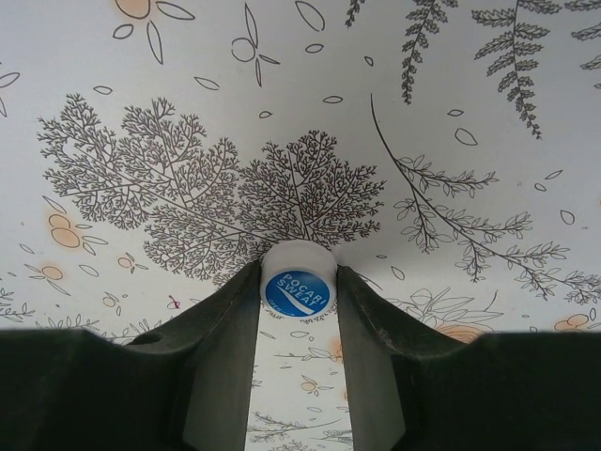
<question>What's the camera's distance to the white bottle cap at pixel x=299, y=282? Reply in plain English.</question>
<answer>That's 13.7 centimetres.</answer>
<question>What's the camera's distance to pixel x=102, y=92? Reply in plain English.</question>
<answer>That's 11.4 centimetres.</answer>
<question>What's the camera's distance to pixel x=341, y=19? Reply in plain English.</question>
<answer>That's 9.9 centimetres.</answer>
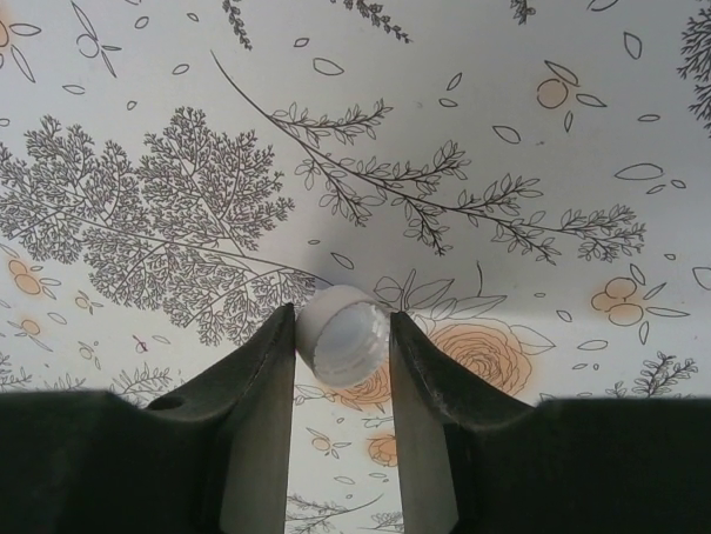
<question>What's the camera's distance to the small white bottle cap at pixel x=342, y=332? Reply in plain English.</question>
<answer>That's 14.2 centimetres.</answer>
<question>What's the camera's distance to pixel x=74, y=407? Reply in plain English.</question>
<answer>That's 3.5 centimetres.</answer>
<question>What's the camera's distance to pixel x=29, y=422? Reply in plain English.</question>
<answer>That's 3.3 centimetres.</answer>
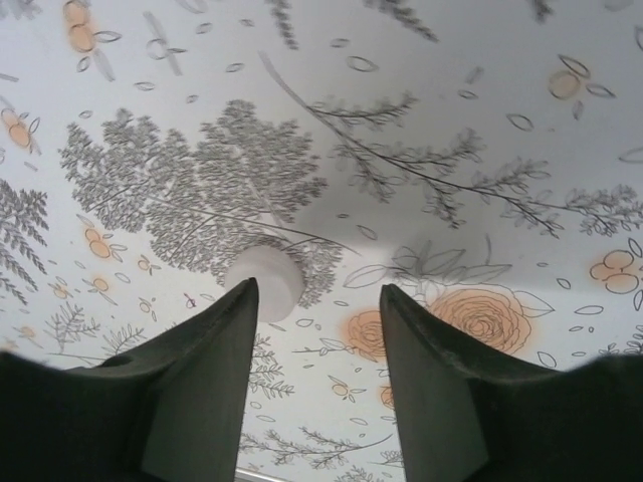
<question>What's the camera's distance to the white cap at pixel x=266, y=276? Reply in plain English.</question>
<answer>That's 16.9 centimetres.</answer>
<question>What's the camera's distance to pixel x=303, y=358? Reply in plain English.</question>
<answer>That's 19.4 centimetres.</answer>
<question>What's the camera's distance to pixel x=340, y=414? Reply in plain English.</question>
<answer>That's 20.7 centimetres.</answer>
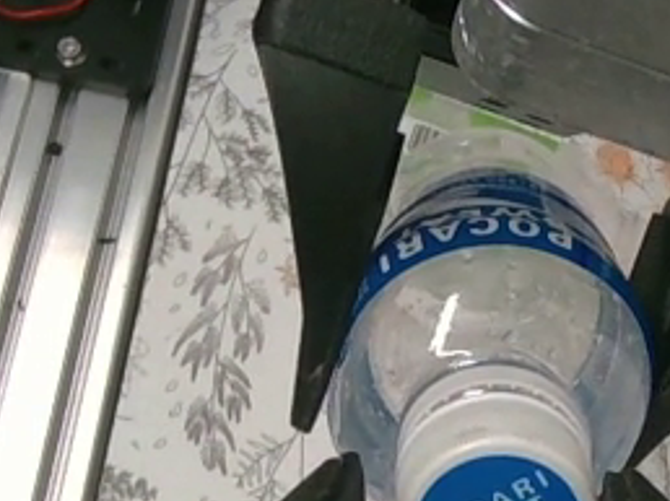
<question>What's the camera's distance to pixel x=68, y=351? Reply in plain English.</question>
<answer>That's 44.3 centimetres.</answer>
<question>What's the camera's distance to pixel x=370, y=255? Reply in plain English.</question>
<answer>That's 18.6 centimetres.</answer>
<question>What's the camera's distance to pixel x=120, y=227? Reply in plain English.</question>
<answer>That's 46.8 centimetres.</answer>
